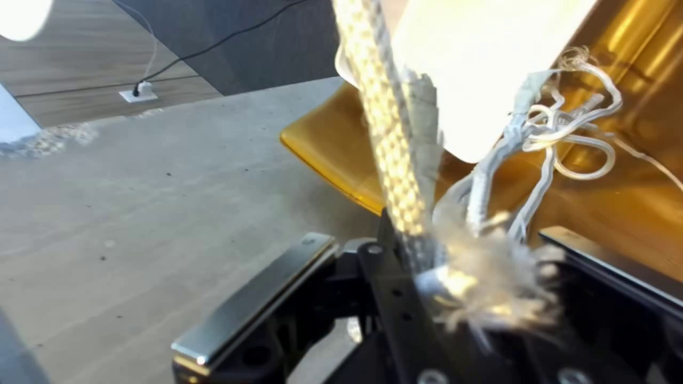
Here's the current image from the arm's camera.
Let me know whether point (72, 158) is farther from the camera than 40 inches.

no

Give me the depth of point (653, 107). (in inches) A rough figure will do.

22 inches

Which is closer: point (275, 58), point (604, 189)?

point (604, 189)

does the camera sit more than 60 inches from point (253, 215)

no

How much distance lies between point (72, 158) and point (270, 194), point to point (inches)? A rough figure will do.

13 inches

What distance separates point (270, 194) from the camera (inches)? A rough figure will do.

30 inches

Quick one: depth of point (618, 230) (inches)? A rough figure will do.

25 inches

